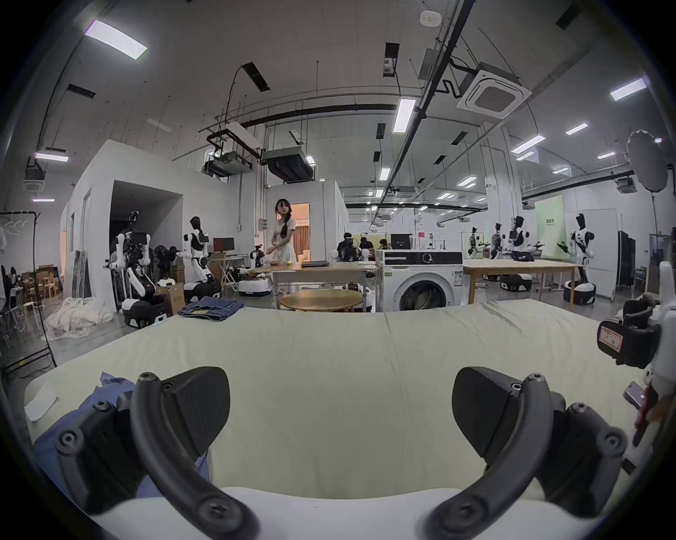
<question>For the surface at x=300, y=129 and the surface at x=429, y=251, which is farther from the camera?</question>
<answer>the surface at x=300, y=129</answer>
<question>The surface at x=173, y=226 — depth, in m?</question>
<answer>3.72 m</answer>
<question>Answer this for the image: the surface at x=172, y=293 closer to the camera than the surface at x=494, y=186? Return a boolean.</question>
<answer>true</answer>
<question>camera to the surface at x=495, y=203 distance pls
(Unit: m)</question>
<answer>4.98 m</answer>
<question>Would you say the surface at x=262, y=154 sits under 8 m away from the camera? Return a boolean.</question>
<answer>true</answer>
